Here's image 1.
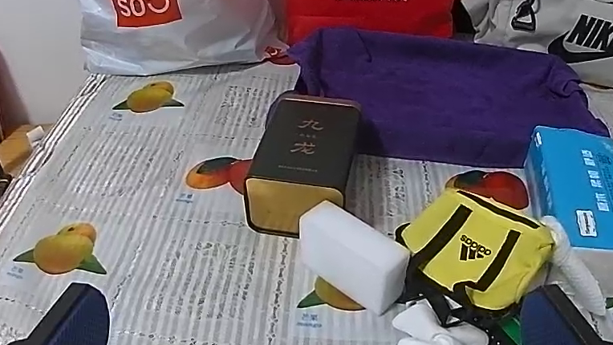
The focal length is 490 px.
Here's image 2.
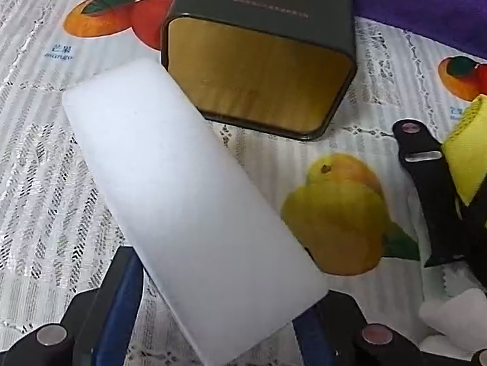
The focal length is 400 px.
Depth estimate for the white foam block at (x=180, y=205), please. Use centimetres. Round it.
9cm

